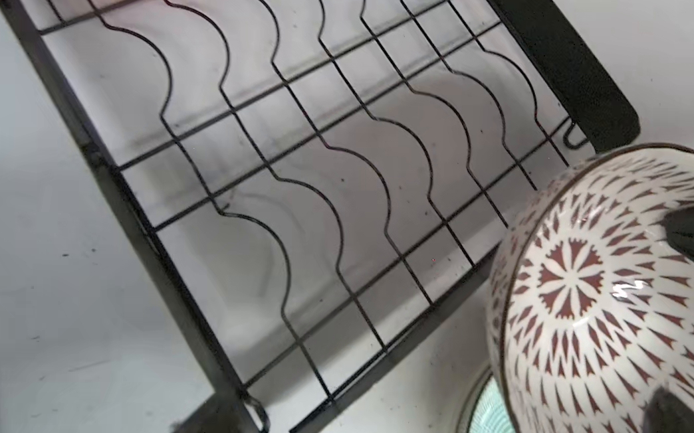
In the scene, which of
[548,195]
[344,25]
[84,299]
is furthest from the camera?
[344,25]

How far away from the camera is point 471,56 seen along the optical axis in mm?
329

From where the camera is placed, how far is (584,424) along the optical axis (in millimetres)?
170

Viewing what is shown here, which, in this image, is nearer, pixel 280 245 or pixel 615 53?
pixel 280 245

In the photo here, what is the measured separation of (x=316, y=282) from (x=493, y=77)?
0.195 metres

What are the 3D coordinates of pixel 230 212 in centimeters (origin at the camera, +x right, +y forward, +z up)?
(-6.6, 28.6, 0.4)

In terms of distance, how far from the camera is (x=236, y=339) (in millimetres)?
279

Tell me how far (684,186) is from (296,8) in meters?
0.266

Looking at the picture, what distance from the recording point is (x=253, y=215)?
0.286m

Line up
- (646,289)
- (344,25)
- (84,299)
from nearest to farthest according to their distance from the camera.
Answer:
(646,289) < (84,299) < (344,25)

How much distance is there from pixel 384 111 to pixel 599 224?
0.165 meters

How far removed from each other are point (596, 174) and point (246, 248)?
200mm

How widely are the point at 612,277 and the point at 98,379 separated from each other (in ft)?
0.849

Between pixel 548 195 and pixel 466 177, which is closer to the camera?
pixel 548 195

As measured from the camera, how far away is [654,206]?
0.167 metres

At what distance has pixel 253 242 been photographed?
0.934ft

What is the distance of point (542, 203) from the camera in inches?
6.27

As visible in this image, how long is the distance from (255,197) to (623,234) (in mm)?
204

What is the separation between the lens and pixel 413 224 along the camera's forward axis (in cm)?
28.9

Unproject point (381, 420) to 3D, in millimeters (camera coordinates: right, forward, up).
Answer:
(23, 278, -109)

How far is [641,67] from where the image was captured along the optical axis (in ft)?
1.187

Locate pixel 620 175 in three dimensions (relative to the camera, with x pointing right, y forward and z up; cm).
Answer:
(10.8, 16.0, 1.4)

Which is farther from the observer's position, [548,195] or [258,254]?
[258,254]
